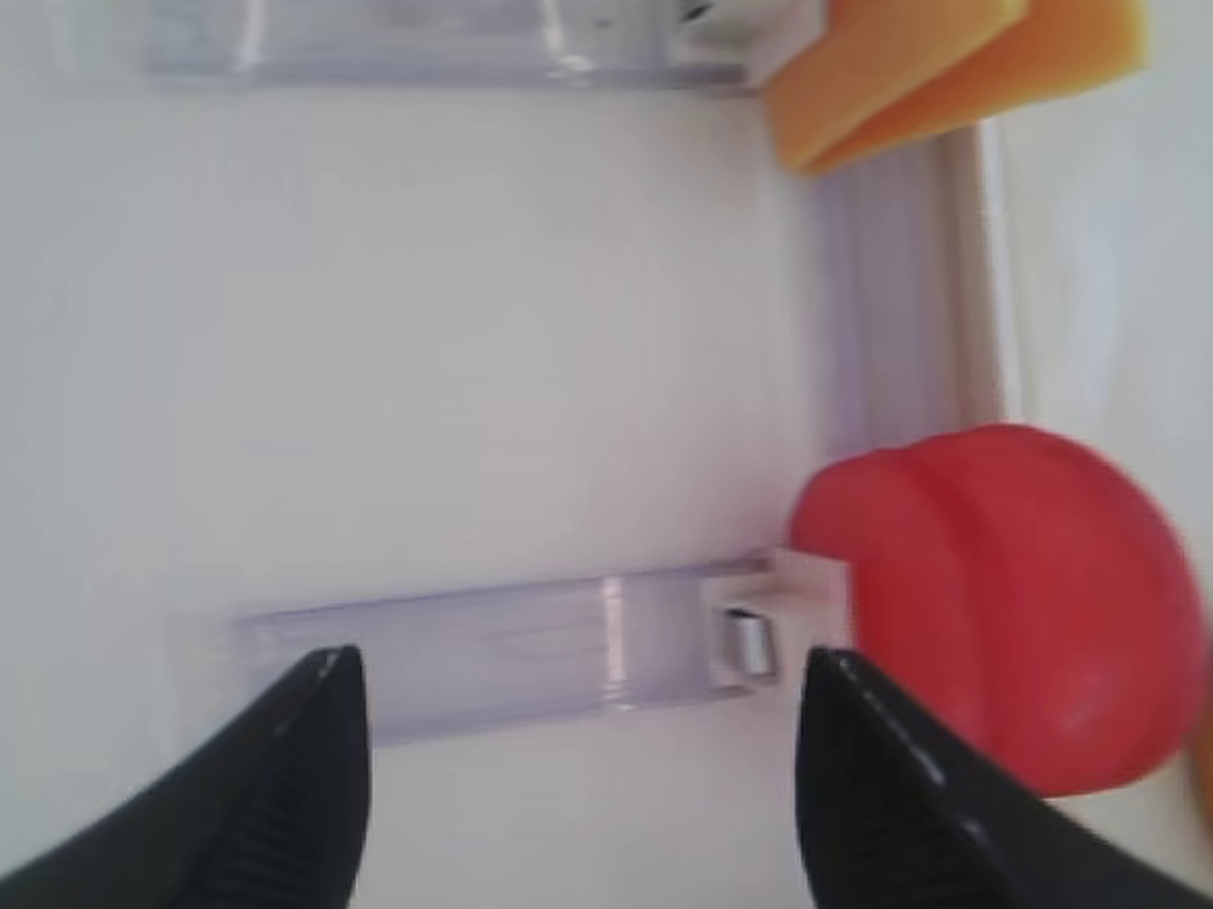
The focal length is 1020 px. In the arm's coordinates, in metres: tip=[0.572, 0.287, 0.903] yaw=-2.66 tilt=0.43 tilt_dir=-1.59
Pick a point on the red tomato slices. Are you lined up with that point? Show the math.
Red tomato slices: pixel (1012, 604)
Going straight down, the gripper lands at: (468, 572)
Error right in the picture ≈ 0.099 m
Error up in the picture ≈ -0.002 m
Picture right, in the arm's axes = (cos(yaw), sin(yaw)) = (cos(-2.66), sin(-2.66)) = (-0.886, -0.463)
Picture up, in the arm's axes = (-sin(yaw), cos(yaw)) = (0.463, -0.886)
Move = error right * picture right + error up * picture up = 0.099 * (-0.886, -0.463) + (-0.002) * (0.463, -0.886) = (-0.089, -0.044) m
New position = tip + move = (0.572, 0.287) + (-0.089, -0.044) = (0.483, 0.243) m
Length of the move = sqrt((-0.089)^2 + (-0.044)^2) = 0.099 m
Lined up (within 0.02 m)? 0.099 >= 0.02, so no
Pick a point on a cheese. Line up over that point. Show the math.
Cheese: pixel (953, 53)
Going straight down, the gripper lands at: (468, 572)
Error right in the picture ≈ 0.077 m
Error up in the picture ≈ 0.097 m
Picture right, in the arm's axes = (cos(yaw), sin(yaw)) = (cos(-2.66), sin(-2.66)) = (-0.886, -0.463)
Picture up, in the arm's axes = (-sin(yaw), cos(yaw)) = (0.463, -0.886)
Move = error right * picture right + error up * picture up = 0.077 * (-0.886, -0.463) + 0.097 * (0.463, -0.886) = (-0.023, -0.122) m
New position = tip + move = (0.572, 0.287) + (-0.023, -0.122) = (0.549, 0.165) m
Length of the move = sqrt((-0.023)^2 + (-0.122)^2) = 0.124 m
Already lined up (within 0.02 m)? 0.124 >= 0.02, so no
